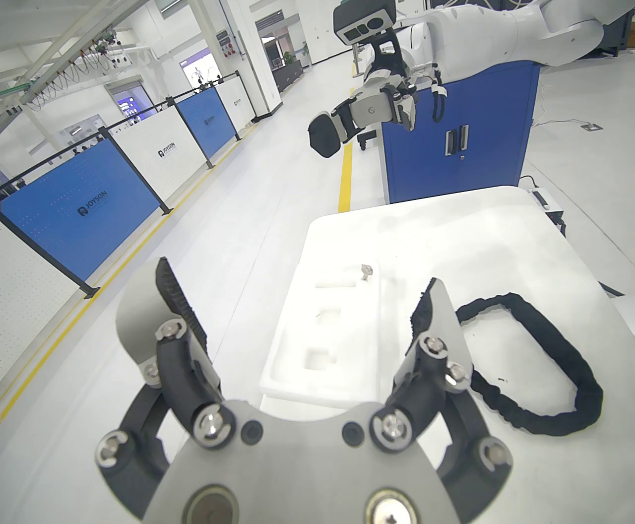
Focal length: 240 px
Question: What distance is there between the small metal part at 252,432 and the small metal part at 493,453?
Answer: 0.065 meters

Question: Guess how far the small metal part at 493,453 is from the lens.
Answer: 0.059 meters

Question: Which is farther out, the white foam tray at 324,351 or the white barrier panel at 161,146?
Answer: the white barrier panel

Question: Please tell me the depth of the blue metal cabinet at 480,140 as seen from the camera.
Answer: 1.014 meters

